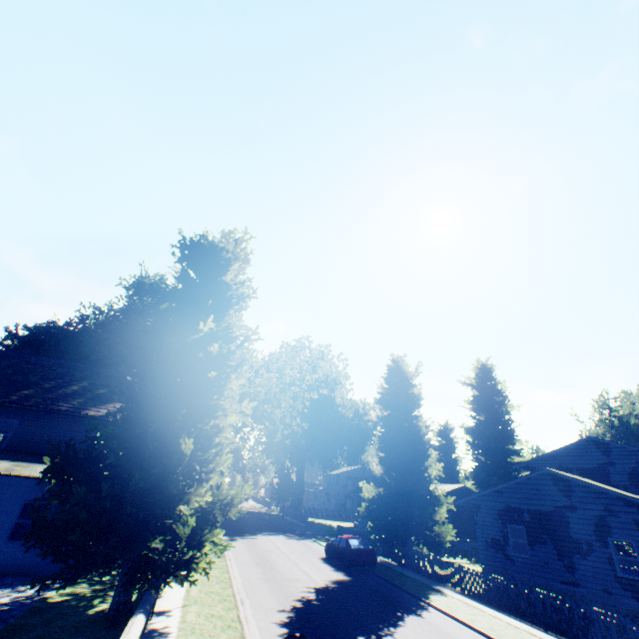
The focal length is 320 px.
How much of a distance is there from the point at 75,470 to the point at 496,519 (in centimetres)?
2326

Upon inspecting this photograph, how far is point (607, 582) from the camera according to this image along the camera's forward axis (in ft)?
52.1

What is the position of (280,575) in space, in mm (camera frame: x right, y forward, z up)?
(-2093, 16953, -13589)

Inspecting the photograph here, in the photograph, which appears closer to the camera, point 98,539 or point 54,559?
point 98,539

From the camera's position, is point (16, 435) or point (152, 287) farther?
point (16, 435)

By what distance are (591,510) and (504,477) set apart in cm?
2975

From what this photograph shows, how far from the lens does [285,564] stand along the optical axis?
19.6 metres

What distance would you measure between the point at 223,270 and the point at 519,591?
20.2m

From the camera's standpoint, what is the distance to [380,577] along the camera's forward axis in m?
18.9

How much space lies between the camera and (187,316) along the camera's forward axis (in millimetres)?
14555

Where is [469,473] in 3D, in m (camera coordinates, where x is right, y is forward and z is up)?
(20.56, 43.72, -21.11)

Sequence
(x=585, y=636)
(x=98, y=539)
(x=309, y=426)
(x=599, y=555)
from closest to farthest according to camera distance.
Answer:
1. (x=98, y=539)
2. (x=585, y=636)
3. (x=599, y=555)
4. (x=309, y=426)

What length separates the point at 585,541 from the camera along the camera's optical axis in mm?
16984

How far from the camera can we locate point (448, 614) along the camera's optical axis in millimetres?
13594

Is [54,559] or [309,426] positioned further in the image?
[309,426]

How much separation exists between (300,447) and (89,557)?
53226mm

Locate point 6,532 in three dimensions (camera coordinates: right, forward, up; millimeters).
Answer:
(-13042, 13312, -8882)

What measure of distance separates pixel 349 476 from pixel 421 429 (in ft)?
165

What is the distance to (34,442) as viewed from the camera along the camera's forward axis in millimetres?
18734

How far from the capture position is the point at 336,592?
15.1 metres

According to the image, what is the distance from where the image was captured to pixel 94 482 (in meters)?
10.7

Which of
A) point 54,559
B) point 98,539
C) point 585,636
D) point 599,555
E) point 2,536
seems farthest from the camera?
point 599,555

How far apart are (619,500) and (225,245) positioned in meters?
24.2
